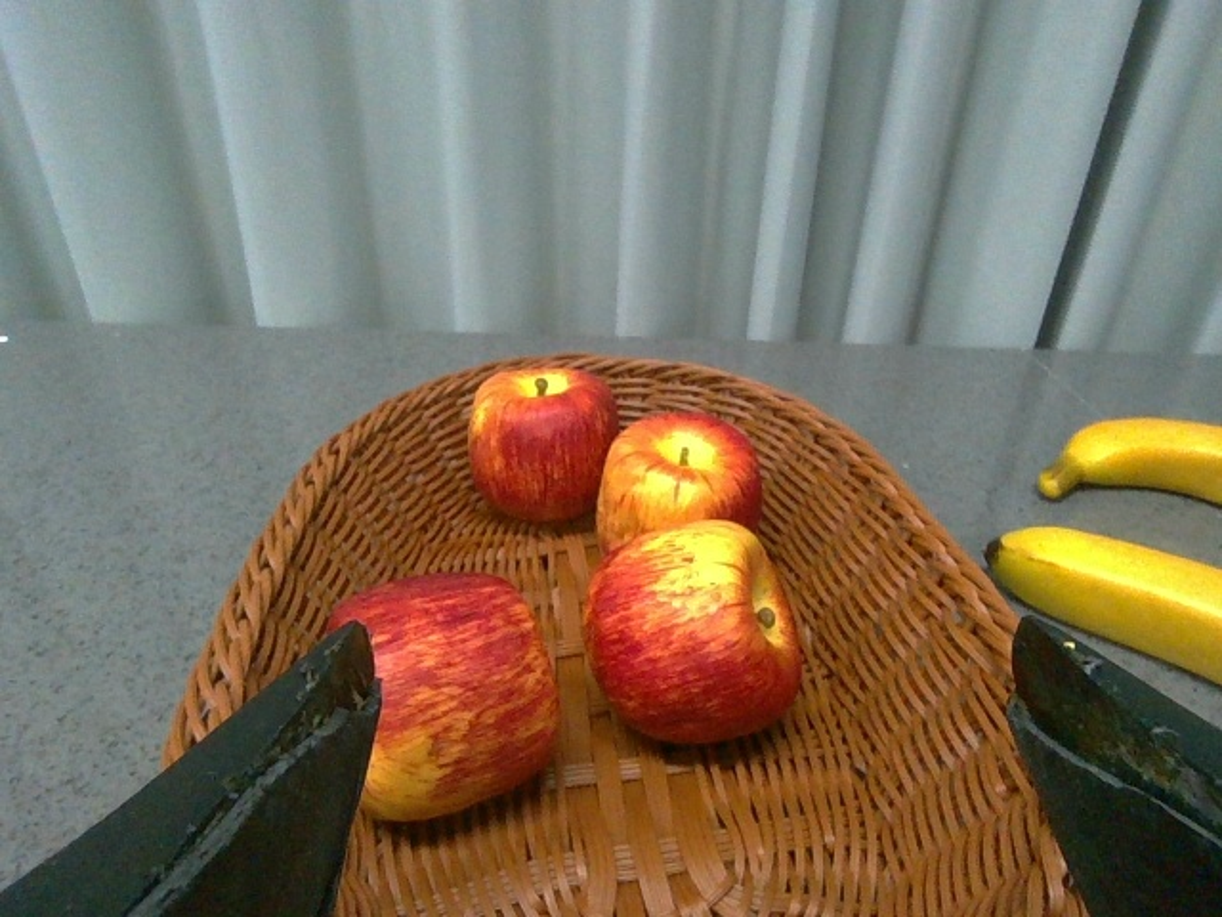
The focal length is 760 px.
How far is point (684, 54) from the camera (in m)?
0.536
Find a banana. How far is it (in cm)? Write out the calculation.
Location: (1138, 597)
Endpoints: (1096, 633), (1132, 542)
Span in pixels = sqrt((1132 - 1096)^2 + (633 - 542)^2) = 98 px
Physical span: about 4.1 cm
Depth = focal length * physical span / span in pixels = 760 * 4.1 / 98 = 31.8 cm
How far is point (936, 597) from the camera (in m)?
0.251
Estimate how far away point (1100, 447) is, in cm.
42.3
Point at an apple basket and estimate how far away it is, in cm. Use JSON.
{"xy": [884, 801], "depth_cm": 23.0}
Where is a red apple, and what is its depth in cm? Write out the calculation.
Location: (545, 425)
Endpoints: (543, 369), (543, 520)
Span in pixels = 520 - 369 = 151 px
Physical span: about 6.7 cm
Depth = focal length * physical span / span in pixels = 760 * 6.7 / 151 = 33.7 cm
